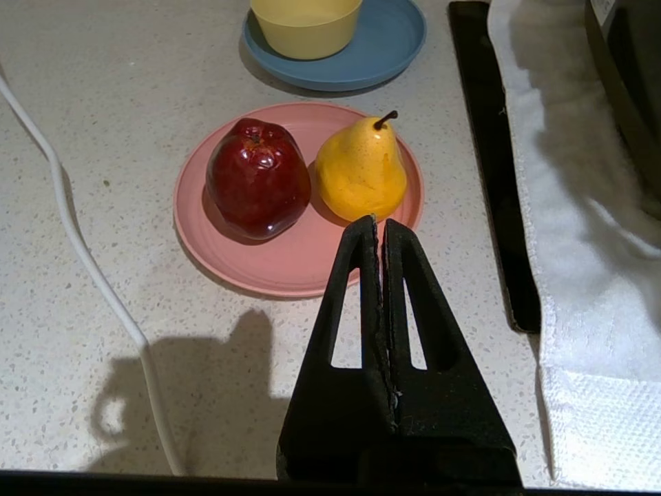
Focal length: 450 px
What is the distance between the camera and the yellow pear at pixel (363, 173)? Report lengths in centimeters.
Roughly 31.7 cm.

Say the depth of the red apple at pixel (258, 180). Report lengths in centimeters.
Roughly 29.9 cm.

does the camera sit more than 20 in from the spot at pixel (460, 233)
No.

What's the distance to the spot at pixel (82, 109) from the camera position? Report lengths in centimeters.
Roughly 45.0 cm.

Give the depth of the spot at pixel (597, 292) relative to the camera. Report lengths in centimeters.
Roughly 32.7 cm.

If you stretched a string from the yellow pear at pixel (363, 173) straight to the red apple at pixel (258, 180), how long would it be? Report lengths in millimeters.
Roughly 73 mm.

